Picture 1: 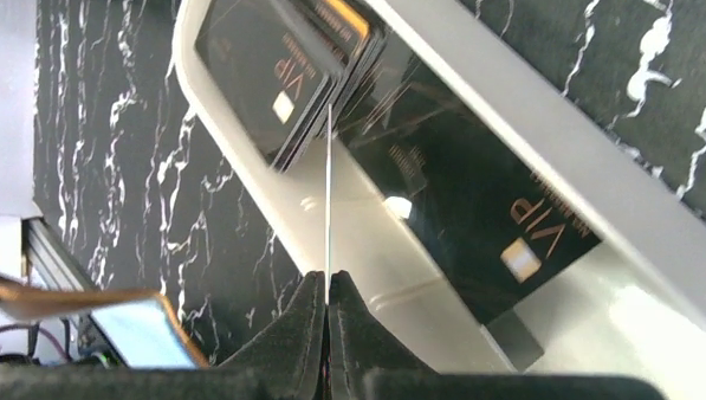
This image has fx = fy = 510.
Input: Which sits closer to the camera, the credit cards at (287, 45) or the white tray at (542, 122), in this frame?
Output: Of the two, the credit cards at (287, 45) and the white tray at (542, 122), the one nearest the camera is the white tray.
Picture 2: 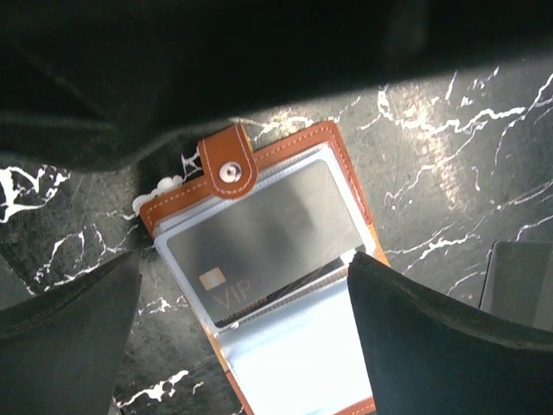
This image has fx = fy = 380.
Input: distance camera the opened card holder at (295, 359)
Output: In camera coordinates, the opened card holder at (295, 359) has a depth of 198mm.
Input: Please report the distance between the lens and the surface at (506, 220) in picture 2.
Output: Along the camera's viewing axis, the surface at (506, 220) in picture 2 is 214mm out.
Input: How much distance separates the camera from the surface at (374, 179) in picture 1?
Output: The surface at (374, 179) in picture 1 is at a depth of 205mm.
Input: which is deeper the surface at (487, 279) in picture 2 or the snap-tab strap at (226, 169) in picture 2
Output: Of the surface at (487, 279) in picture 2 and the snap-tab strap at (226, 169) in picture 2, the one sitting further away is the surface at (487, 279) in picture 2.
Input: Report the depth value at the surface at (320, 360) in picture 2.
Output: The distance between the camera and the surface at (320, 360) in picture 2 comes out to 200mm.
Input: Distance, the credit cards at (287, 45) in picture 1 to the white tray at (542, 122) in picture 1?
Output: The 3D distance between the credit cards at (287, 45) in picture 1 and the white tray at (542, 122) in picture 1 comes to 106mm.
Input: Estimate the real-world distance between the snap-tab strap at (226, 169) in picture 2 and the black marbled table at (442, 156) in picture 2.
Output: Taking depth into account, the snap-tab strap at (226, 169) in picture 2 and the black marbled table at (442, 156) in picture 2 are 116mm apart.
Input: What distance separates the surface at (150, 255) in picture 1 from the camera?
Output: The surface at (150, 255) in picture 1 sits 472mm from the camera.
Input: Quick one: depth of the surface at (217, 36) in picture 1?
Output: Looking through the camera, the surface at (217, 36) in picture 1 is about 245mm away.
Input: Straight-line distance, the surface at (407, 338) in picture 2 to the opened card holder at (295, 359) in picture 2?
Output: Measured point to point, the surface at (407, 338) in picture 2 and the opened card holder at (295, 359) in picture 2 are 115mm apart.
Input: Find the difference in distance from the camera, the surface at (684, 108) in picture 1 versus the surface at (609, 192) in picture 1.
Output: Measured from the camera, the surface at (684, 108) in picture 1 sits behind the surface at (609, 192) in picture 1 by 33mm.
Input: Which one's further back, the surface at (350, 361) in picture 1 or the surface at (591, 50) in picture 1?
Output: Of the surface at (350, 361) in picture 1 and the surface at (591, 50) in picture 1, the more distant from the viewpoint is the surface at (591, 50) in picture 1.
